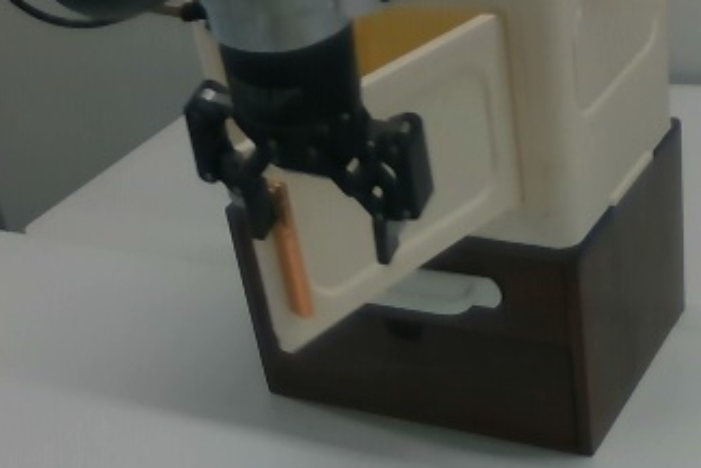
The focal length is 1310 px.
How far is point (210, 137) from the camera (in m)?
0.79
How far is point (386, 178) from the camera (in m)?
0.79
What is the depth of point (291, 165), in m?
0.78
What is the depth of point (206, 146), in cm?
79.1
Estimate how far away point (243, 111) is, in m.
0.73
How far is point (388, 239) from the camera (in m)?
0.80
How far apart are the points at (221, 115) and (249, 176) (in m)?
0.04
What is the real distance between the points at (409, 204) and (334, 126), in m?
0.06
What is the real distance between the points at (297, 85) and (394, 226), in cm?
12.3
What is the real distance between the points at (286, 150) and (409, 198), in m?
0.08
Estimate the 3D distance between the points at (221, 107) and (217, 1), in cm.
11.4
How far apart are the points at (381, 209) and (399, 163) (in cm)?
4.0
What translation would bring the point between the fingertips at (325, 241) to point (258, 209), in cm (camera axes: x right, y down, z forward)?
-4.2, -2.0, -0.8
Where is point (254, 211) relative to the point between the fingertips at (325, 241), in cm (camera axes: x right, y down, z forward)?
-4.4, -1.8, -1.3
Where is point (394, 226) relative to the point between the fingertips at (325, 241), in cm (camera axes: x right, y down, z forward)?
4.5, -0.5, -4.3
